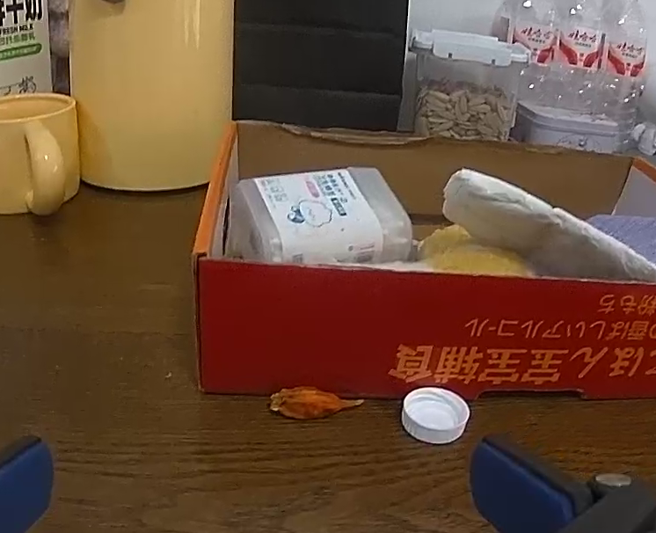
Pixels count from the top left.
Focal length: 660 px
> Say how far the spot at pixel (504, 4) is from the spot at pixel (575, 227). (in cm) Answer in a sentence.
A string stretched from the spot at pixel (504, 4) to the spot at pixel (575, 227) would measure 53.8cm.
> Which is nearer to us in this shot, the spot at pixel (504, 4) or the spot at pixel (302, 273)? Answer in a sentence.
Of the spot at pixel (302, 273) and the spot at pixel (504, 4), the one nearer the lens is the spot at pixel (302, 273).
> Which one is closer up, the spot at pixel (38, 311) or the spot at pixel (564, 54)? Answer in a sentence.
Of the two, the spot at pixel (38, 311) and the spot at pixel (564, 54), the one nearest the camera is the spot at pixel (38, 311).
> Guess how far the spot at pixel (575, 227) is from the lens. (in cm) Answer in a sentence.
The spot at pixel (575, 227) lies at roughly 28.3cm from the camera.
